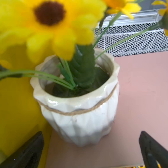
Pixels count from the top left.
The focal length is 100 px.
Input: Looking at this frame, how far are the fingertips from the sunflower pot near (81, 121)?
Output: Around 2.5 cm to the sunflower pot near (81, 121).
